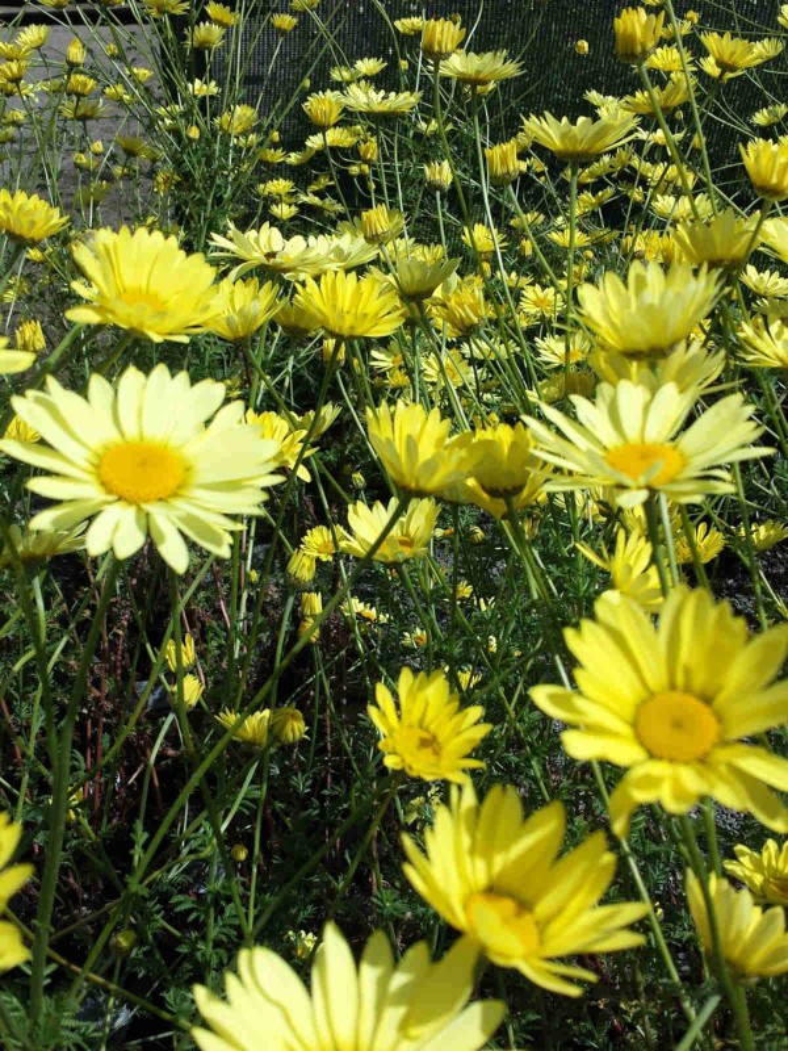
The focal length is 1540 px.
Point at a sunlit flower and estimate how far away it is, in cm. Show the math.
Position in the image: (648, 443)
Edge pixels: (537, 443), (768, 451)
Size in pixels = sqrt((768 - 537)**2 + (451 - 443)**2) = 231 px
Actual size ~ 4.6 cm
Depth = focal length * actual size / size in pixels = 1540 * 4.6 / 231 = 30.7 cm
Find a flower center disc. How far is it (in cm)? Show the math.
Position in the image: (142, 472)
Edge pixels: (99, 469), (185, 473)
Size in pixels = sqrt((185 - 99)**2 + (473 - 469)**2) = 86 px
Actual size ~ 1.7 cm
Depth = focal length * actual size / size in pixels = 1540 * 1.7 / 86 = 30.4 cm
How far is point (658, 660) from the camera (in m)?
0.268
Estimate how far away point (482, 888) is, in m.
0.258
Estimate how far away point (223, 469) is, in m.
0.313
